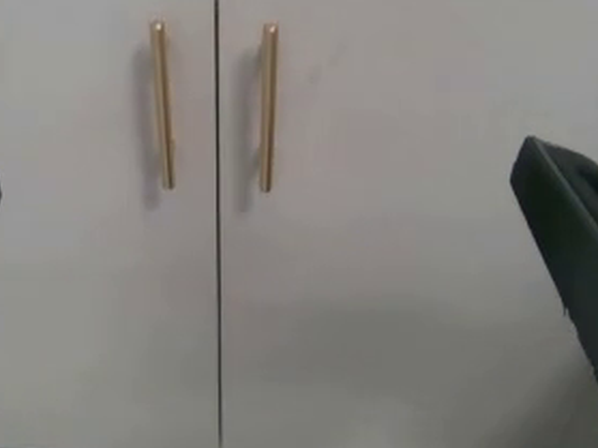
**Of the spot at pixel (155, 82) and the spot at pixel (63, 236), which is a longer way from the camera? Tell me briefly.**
The spot at pixel (63, 236) is the farther one.

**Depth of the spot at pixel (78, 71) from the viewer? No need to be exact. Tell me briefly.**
Maybe 497 millimetres.

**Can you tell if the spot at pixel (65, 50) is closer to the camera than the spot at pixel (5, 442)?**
yes

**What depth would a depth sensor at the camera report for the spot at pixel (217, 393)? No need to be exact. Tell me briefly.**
It's roughly 766 millimetres from the lens.

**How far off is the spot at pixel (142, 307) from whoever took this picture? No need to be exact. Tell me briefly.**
That's 670 millimetres.

